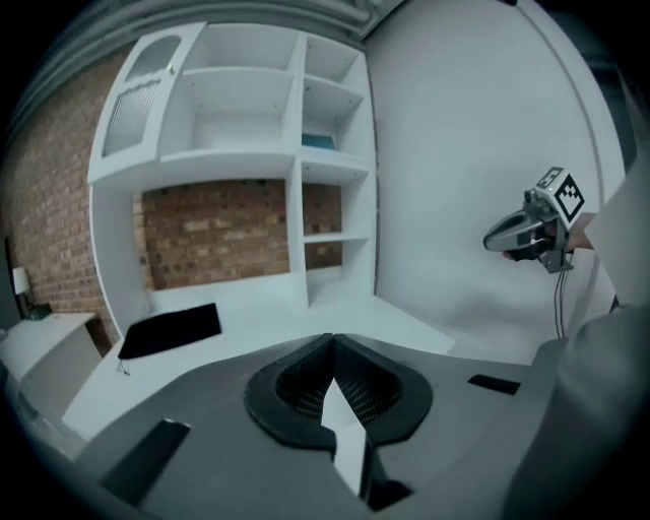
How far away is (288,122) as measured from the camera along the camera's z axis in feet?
1.332

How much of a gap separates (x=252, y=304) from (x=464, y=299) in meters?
0.941

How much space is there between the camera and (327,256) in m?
0.864

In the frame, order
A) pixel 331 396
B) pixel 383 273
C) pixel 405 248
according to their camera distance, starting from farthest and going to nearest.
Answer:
pixel 383 273 > pixel 405 248 > pixel 331 396

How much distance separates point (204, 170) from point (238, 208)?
242 millimetres

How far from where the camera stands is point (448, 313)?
64.1cm

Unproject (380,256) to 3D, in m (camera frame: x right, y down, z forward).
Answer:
(0.357, -0.021, 1.024)

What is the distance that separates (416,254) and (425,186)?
36.4 cm

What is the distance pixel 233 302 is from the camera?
585 millimetres

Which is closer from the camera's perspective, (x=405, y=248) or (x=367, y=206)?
(x=367, y=206)

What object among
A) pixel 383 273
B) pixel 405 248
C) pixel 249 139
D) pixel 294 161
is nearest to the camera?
pixel 294 161

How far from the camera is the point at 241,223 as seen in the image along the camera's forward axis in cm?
64.8

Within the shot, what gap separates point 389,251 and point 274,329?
2.629ft

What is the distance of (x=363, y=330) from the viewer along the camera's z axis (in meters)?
0.425

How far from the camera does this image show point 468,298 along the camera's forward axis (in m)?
0.549

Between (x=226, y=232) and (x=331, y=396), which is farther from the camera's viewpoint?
(x=226, y=232)

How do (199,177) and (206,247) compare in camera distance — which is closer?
(199,177)

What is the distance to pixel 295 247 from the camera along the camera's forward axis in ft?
1.726

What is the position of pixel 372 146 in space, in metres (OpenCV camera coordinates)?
(0.169, -0.435, 0.504)

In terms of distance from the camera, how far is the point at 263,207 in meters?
0.675

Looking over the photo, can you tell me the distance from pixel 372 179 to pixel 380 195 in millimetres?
457

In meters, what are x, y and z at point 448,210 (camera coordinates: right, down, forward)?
(0.557, -0.227, 0.592)

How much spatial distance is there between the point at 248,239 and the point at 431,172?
3.117ft
